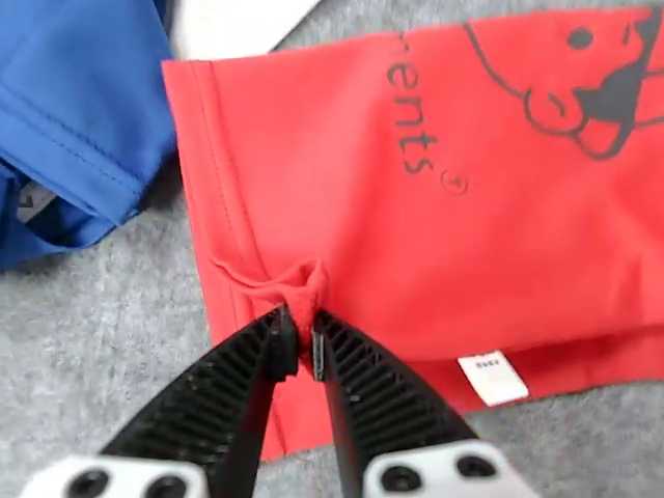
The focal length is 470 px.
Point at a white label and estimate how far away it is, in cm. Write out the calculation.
Position in the image: (493, 379)
Endpoints: (474, 389), (511, 366)
Size in the image = √((511 − 474)² + (389 − 366)²) = 44 px
Real size ≈ 1.6 cm
Depth = focal length × real size / size in the image = 470 × 1.6 / 44 = 17.1 cm
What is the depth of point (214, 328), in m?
0.180
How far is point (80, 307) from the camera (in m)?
0.188
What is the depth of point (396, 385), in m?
0.097
